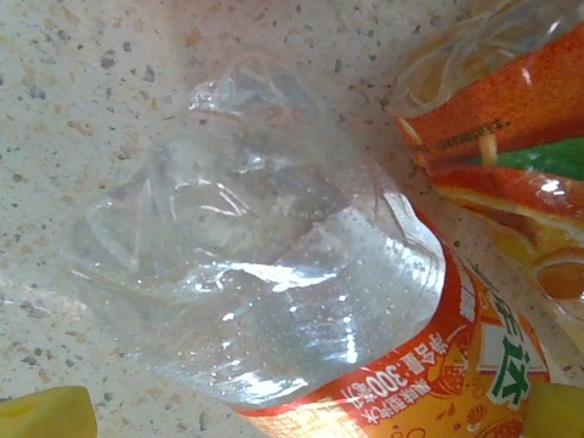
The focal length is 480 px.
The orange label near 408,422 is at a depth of 0.079 meters.
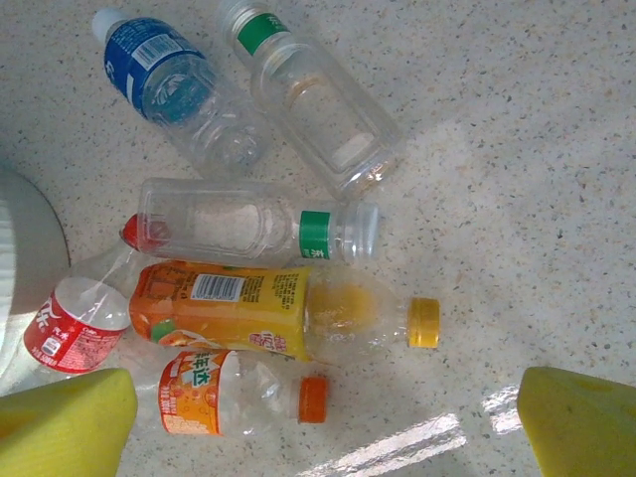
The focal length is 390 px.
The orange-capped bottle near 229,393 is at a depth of 0.260 meters.
